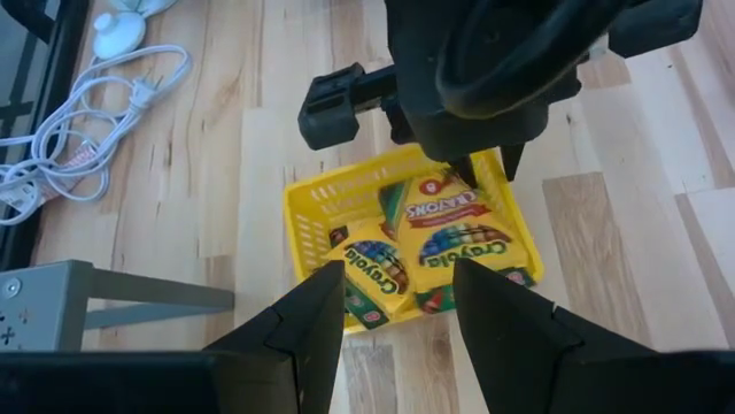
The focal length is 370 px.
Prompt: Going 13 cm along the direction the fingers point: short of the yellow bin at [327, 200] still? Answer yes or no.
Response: Yes.

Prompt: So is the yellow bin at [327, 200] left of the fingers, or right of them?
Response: Left.

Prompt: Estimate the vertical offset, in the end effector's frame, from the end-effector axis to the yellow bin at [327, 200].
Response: 3.5 cm down.

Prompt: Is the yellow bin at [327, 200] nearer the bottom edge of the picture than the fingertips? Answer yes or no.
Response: No.

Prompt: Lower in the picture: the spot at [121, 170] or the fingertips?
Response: The fingertips.

